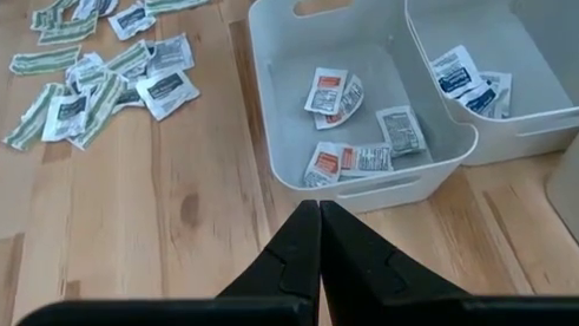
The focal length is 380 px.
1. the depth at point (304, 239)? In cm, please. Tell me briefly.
Relative to the camera, point (304, 239) sits at a depth of 7.9 cm.
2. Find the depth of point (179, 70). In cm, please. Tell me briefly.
Seen from the camera, point (179, 70) lies at a depth of 41.2 cm.
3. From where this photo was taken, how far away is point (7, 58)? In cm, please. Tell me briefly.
The camera is separated from point (7, 58) by 45.8 cm.
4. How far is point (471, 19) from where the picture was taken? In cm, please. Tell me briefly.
The depth of point (471, 19) is 39.3 cm.
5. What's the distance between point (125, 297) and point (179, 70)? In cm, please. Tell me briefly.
distance from point (125, 297) to point (179, 70) is roughly 23.3 cm
